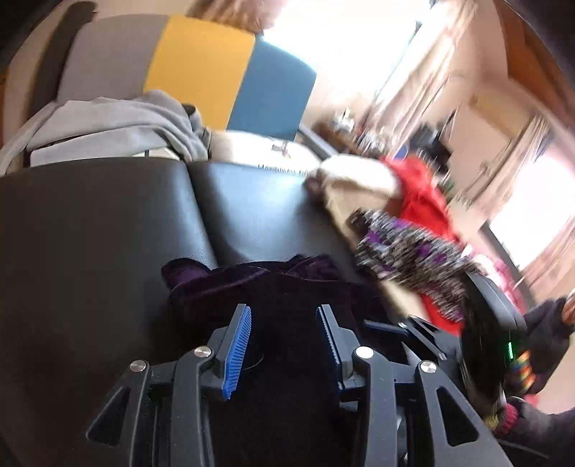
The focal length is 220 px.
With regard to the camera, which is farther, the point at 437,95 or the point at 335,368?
the point at 437,95

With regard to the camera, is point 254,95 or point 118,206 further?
point 254,95

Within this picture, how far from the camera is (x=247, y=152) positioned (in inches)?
26.73

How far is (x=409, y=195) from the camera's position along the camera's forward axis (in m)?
0.43

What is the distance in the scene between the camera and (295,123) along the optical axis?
0.97 m

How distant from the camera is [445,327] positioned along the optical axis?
35.4 centimetres

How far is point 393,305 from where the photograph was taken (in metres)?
0.34

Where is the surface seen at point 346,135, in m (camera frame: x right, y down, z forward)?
(0.418, -0.759, 1.301)

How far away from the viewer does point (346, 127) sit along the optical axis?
4.185ft

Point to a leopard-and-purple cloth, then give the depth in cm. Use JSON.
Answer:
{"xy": [413, 252], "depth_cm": 35.1}

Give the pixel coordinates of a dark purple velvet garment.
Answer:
[273, 284]

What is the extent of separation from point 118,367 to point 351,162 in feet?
1.75

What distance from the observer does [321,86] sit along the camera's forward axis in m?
1.09

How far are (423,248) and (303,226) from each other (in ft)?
0.74

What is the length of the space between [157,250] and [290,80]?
98.3cm

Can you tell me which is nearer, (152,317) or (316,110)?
(152,317)

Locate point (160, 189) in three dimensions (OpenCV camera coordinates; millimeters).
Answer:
(-181, -87, 278)

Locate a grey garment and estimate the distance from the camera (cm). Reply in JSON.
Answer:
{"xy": [119, 122], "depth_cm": 40.0}

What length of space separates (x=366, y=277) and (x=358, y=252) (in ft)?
0.17

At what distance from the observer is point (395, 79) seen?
3.869ft
